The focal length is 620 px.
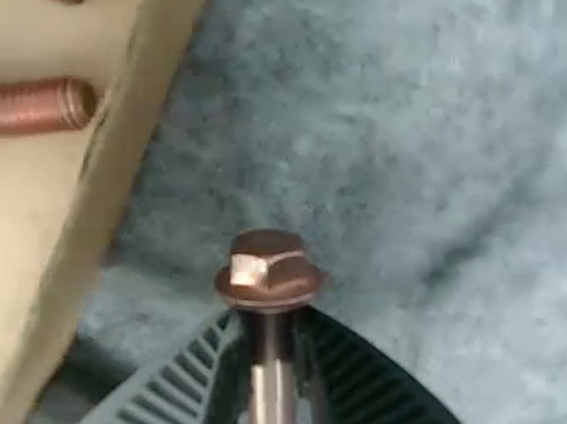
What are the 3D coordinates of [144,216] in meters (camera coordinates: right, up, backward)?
(-0.028, -0.001, -0.128)

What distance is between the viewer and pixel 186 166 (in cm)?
12.4

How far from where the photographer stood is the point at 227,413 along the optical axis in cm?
10.6

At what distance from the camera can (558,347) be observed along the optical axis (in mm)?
119

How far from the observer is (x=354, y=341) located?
4.38 inches

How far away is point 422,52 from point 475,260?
0.133 feet

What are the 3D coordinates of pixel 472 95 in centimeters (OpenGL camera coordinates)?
(3.5, 2.1, -11.3)

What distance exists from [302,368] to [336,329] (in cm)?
1.1

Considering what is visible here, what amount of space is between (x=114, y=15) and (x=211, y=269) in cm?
5.2

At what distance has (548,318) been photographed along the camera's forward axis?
0.118 metres

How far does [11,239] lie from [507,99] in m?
0.103

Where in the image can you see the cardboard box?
[139,114]

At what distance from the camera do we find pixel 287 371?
0.390 feet

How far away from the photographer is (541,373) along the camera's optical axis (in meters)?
0.121

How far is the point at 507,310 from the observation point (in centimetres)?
11.8
